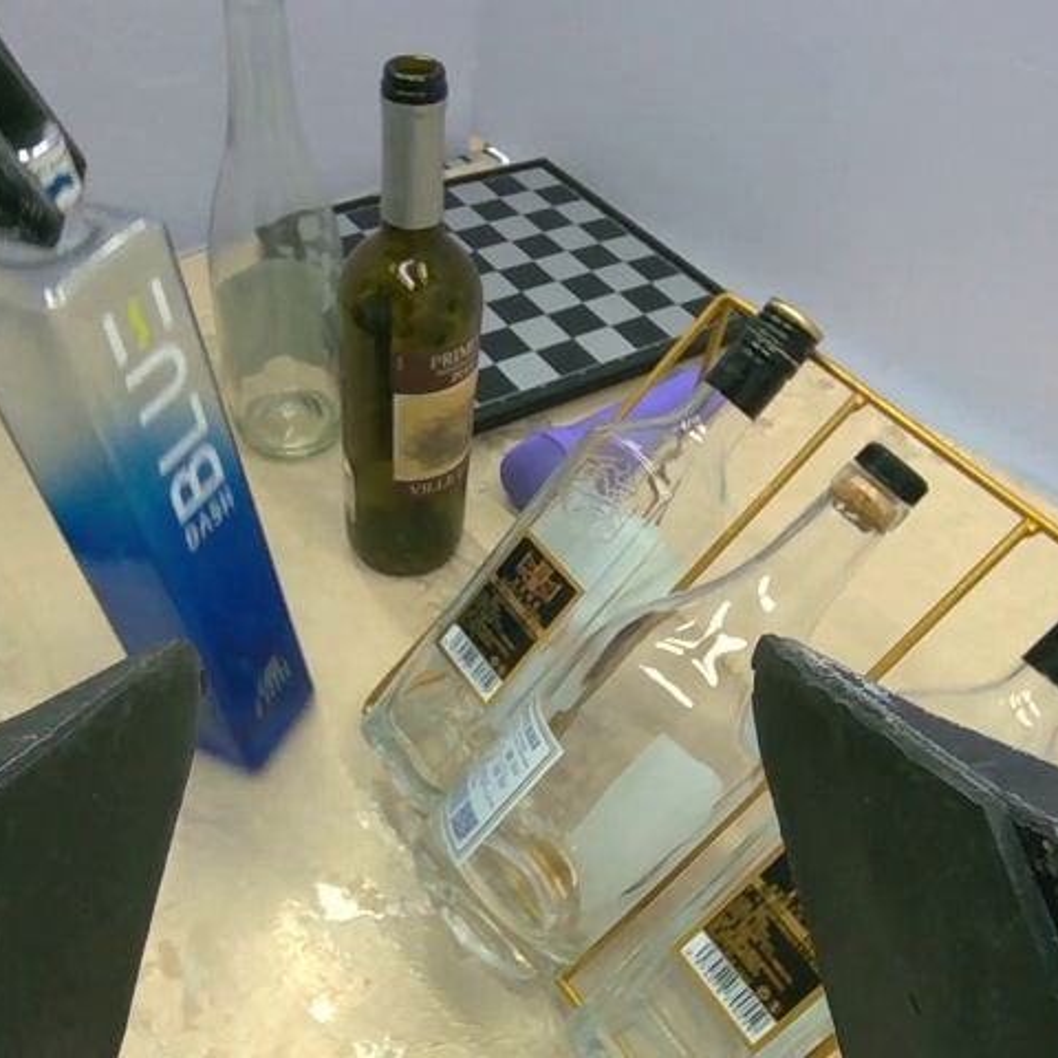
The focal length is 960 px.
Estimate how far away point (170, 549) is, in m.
0.378
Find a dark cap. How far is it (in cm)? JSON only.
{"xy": [880, 461], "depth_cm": 35.4}
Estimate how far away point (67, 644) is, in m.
0.539
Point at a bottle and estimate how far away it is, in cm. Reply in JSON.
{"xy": [406, 281], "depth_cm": 44.9}
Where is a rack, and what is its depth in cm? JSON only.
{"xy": [732, 307], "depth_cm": 44.6}
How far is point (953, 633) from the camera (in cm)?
58.8
